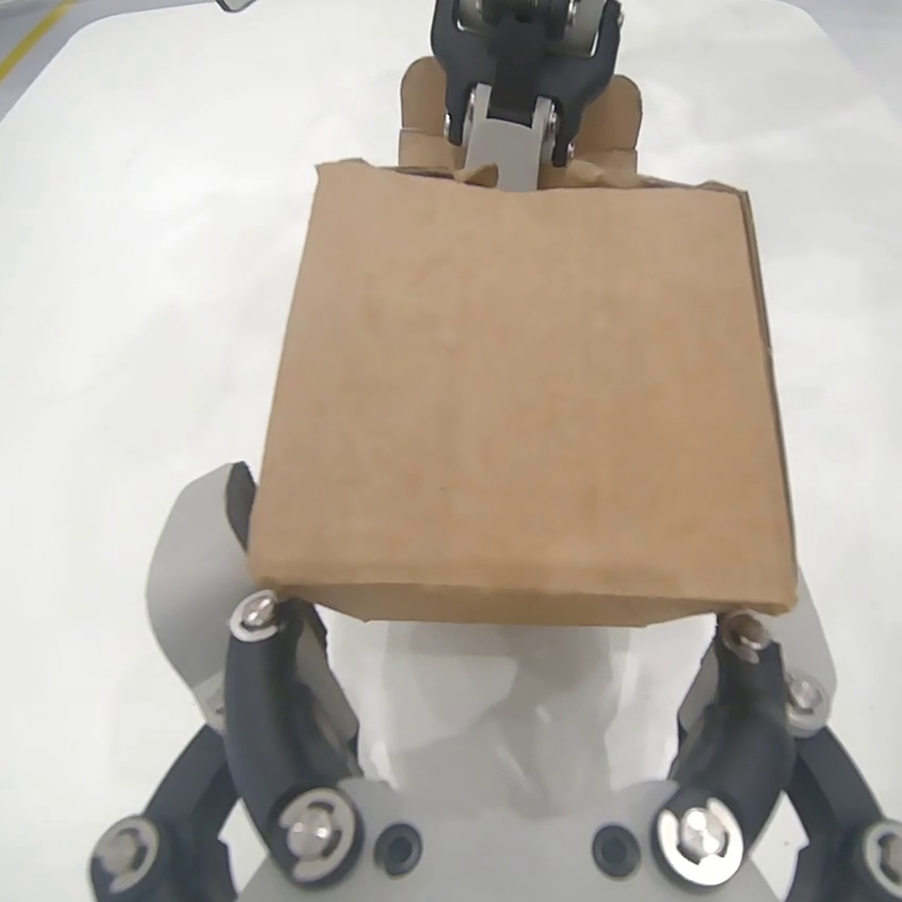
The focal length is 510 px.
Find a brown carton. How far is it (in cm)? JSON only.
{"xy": [524, 413], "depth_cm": 9.1}
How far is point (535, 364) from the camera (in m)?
0.094
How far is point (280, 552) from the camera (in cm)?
8.3
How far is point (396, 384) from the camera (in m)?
0.091
